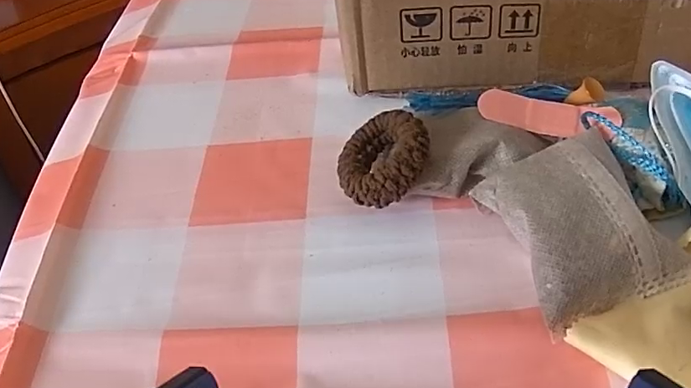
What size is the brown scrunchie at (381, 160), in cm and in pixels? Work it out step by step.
True size ≈ 4.5 cm
Opposite edges: (353, 201), (413, 114)
Apparent size = √((413 - 353)² + (201 - 114)²) = 106 px
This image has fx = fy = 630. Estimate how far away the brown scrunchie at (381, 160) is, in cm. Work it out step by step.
Distance = focal length · true size / apparent size = 630 · 4.5 / 106 = 26.7 cm
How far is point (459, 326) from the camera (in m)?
0.23
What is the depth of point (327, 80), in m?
0.34
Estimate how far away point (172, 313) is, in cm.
23.5
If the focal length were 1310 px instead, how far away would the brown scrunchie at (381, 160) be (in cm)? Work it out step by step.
Distance = focal length · true size / apparent size = 1310 · 4.5 / 106 = 55.6 cm
